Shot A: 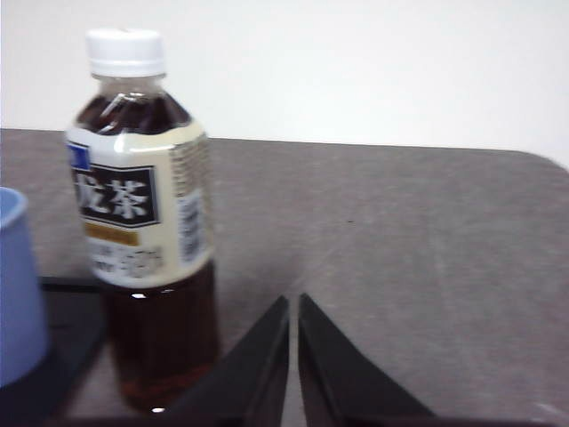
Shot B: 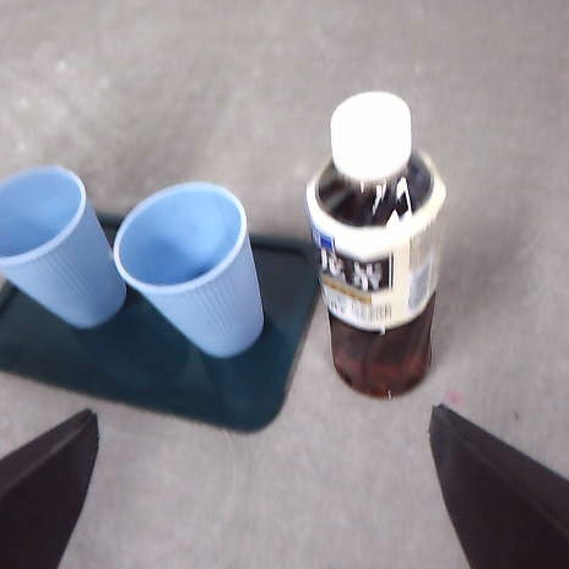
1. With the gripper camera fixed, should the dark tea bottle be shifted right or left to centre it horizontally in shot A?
Right.
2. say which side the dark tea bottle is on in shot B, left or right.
Right.
